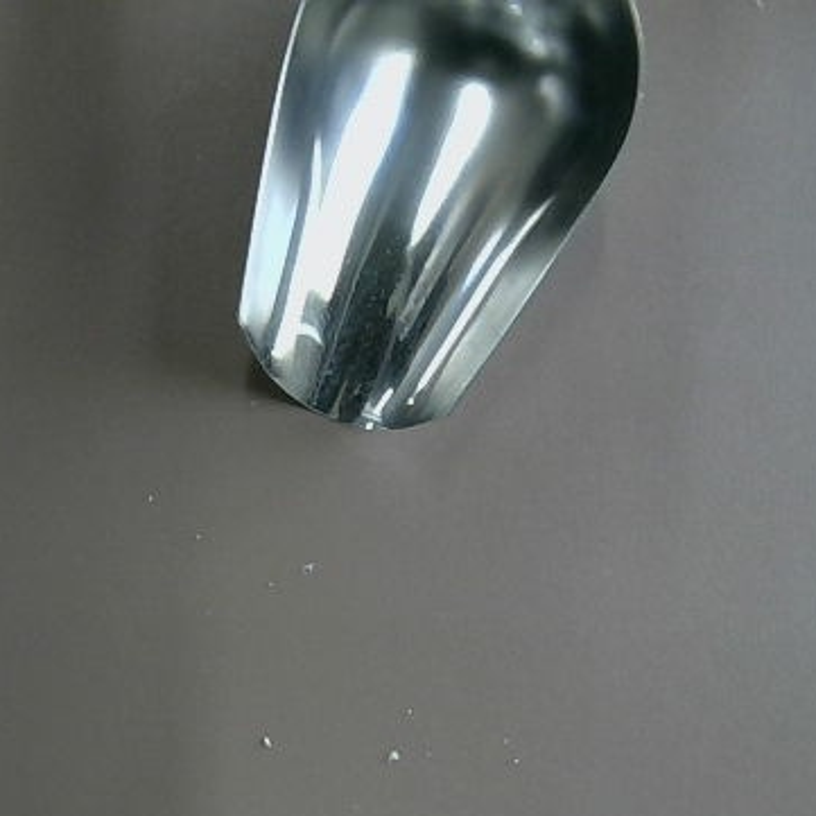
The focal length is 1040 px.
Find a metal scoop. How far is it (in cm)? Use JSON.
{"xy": [446, 136], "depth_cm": 30.5}
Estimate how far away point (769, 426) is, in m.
0.334
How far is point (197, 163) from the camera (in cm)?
32.6
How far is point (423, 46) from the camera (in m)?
0.299
